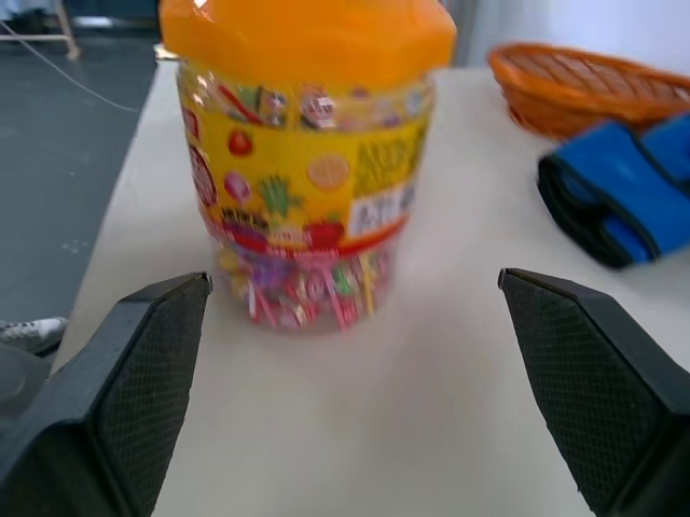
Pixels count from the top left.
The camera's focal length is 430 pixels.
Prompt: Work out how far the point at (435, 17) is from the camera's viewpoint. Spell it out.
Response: Seventeen centimetres

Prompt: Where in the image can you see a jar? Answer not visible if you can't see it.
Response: (307, 162)

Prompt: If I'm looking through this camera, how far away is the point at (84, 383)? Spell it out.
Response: Six centimetres

